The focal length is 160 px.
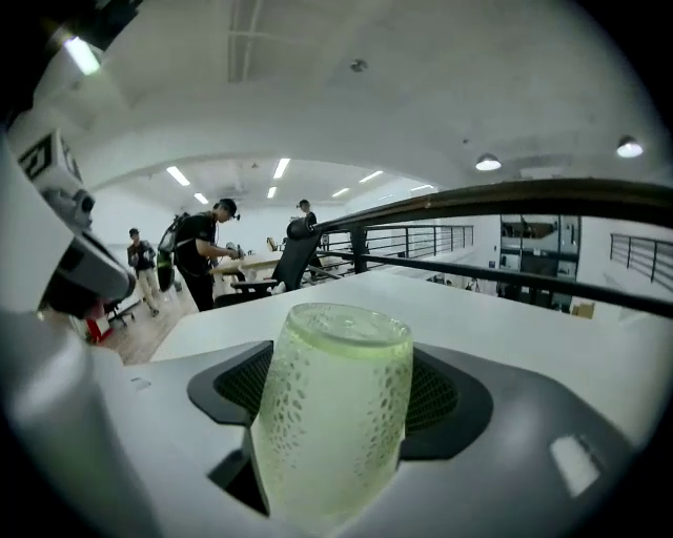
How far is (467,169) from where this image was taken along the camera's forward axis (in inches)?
135.13

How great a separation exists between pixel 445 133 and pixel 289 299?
435.0cm

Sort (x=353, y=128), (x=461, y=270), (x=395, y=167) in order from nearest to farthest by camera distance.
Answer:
(x=461, y=270)
(x=353, y=128)
(x=395, y=167)

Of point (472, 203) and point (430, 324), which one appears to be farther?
point (472, 203)

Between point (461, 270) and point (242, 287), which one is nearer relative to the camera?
point (461, 270)

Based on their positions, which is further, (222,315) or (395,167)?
(395,167)

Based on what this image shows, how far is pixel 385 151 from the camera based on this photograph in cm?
246.7

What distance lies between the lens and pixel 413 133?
8.061ft

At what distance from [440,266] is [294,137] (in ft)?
8.12

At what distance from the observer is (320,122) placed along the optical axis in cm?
187.8

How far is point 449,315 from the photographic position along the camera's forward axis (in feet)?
0.73

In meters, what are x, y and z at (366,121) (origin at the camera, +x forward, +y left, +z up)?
(2.094, -0.512, 2.448)

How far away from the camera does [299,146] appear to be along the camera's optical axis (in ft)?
6.31

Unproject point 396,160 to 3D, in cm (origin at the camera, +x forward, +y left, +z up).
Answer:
(263.3, -117.9, 206.9)

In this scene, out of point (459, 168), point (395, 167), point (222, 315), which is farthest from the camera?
point (459, 168)

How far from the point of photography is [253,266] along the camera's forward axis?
4.091ft

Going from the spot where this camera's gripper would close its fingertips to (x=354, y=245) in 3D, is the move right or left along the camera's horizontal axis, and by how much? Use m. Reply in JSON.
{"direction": "right", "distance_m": 0.109}

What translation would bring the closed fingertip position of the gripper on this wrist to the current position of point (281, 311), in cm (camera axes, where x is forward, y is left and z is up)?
(20.9, 10.7, -4.0)

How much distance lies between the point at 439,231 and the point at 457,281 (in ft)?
5.66

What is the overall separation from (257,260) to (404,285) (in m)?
1.42

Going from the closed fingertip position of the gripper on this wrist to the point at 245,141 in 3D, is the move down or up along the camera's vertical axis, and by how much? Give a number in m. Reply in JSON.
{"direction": "up", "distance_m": 1.701}

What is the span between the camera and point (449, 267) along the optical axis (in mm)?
435

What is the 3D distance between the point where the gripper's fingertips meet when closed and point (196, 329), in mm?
315

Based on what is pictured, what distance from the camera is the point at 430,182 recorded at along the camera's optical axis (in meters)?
3.21

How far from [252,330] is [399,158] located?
353.9 centimetres

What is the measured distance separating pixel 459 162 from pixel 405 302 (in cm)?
517.5

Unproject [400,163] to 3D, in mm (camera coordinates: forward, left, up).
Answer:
(2690, -1263, 2045)
